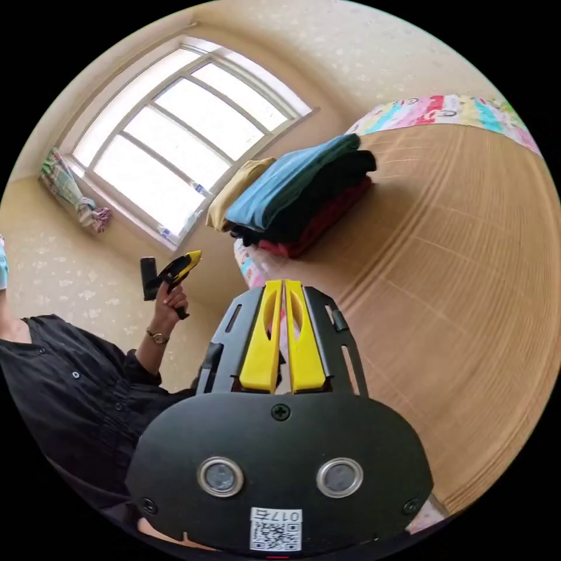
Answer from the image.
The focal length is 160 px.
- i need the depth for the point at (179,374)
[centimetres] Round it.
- Somewhere near 82 cm.
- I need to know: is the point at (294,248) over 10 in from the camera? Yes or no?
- Yes.
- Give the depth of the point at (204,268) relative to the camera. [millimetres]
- 1486 mm from the camera.
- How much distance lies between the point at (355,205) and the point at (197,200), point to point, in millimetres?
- Looks like 1455 mm.
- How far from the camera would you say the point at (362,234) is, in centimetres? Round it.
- It's roughly 30 cm from the lens.
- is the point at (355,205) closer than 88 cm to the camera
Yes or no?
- Yes.
